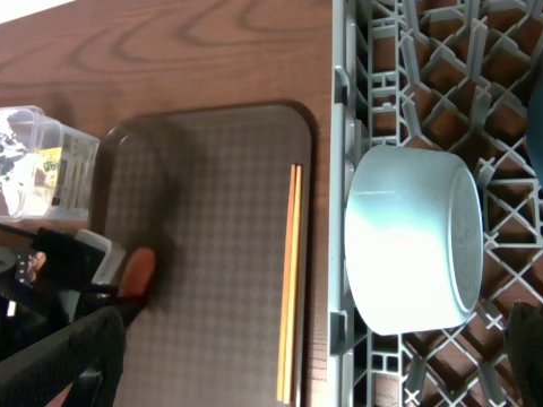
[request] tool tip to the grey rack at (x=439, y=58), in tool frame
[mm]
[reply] right: 115 / up: 50 / forward: 310
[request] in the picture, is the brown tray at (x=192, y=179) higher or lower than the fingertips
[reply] higher
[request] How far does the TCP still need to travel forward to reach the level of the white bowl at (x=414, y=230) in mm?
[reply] 85
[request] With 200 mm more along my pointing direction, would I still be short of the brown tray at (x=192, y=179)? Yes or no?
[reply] yes
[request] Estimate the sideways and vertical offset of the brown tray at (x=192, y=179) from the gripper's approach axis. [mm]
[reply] left: 153 / down: 86
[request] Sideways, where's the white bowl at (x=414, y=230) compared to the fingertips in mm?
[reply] right: 46
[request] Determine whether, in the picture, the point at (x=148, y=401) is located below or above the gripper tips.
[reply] below
